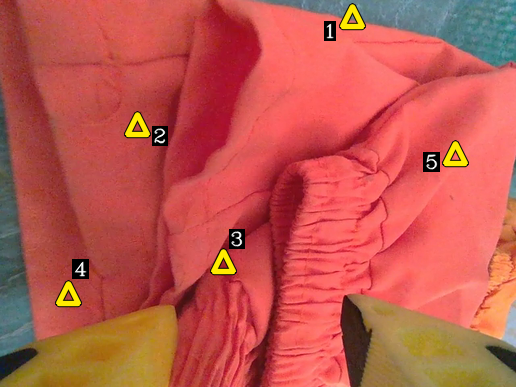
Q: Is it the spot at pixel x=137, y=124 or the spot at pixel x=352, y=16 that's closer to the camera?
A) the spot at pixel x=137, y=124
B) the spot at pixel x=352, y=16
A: A) the spot at pixel x=137, y=124
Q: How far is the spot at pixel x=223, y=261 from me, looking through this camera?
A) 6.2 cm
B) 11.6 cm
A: B) 11.6 cm
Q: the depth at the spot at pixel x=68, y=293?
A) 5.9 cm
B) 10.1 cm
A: B) 10.1 cm
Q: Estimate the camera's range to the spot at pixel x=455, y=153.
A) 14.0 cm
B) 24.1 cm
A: A) 14.0 cm
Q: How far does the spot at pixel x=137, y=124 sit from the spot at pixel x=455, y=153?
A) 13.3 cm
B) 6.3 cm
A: A) 13.3 cm
